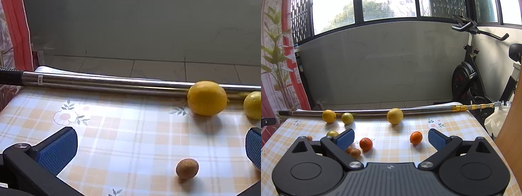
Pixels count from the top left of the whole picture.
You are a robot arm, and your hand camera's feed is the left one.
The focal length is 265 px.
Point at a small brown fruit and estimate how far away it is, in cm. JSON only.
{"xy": [186, 168], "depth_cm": 30.0}
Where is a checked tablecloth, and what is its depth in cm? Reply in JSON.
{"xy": [130, 132], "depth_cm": 38.0}
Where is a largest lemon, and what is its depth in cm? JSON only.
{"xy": [206, 98], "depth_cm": 39.3}
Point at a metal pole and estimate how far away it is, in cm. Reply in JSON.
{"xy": [109, 82], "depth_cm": 45.4}
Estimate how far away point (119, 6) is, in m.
1.408
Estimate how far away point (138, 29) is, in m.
1.469
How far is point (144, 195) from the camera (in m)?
0.287
